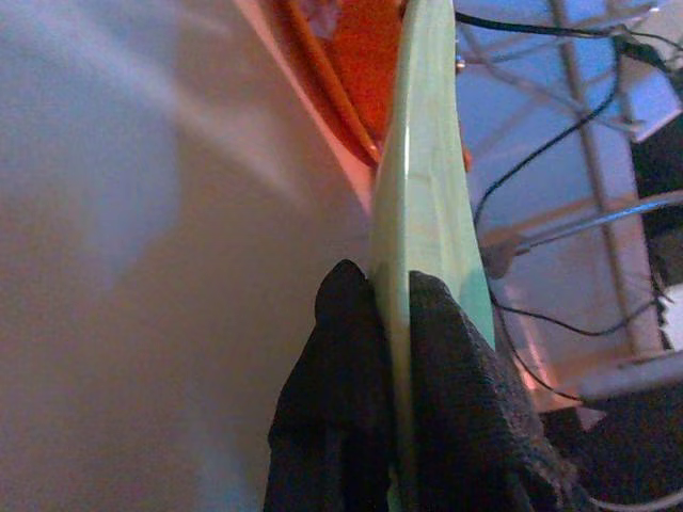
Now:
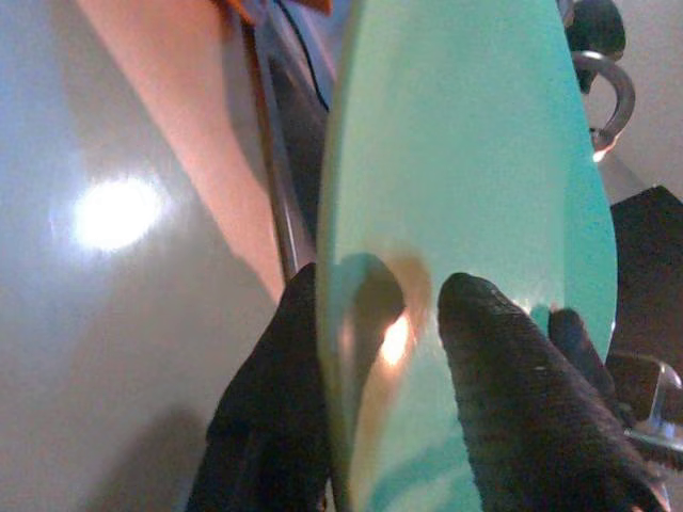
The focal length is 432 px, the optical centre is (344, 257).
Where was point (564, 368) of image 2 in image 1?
on the gripper
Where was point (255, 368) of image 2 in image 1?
on the gripper
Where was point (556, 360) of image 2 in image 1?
on the gripper
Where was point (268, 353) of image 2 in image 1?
on the gripper
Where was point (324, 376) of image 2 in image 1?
on the gripper
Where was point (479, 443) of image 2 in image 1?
on the gripper
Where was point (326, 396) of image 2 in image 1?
on the gripper
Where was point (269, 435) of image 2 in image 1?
on the gripper
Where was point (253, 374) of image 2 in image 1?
on the gripper
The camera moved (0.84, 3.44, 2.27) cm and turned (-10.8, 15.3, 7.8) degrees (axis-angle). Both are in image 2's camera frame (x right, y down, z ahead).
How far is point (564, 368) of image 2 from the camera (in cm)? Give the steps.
In image 1: it moves with the camera, so can't triangulate
Depth by eye ≈ 6.8 cm
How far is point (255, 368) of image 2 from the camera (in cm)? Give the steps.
In image 1: it moves with the camera, so can't triangulate
Depth by eye ≈ 6.6 cm
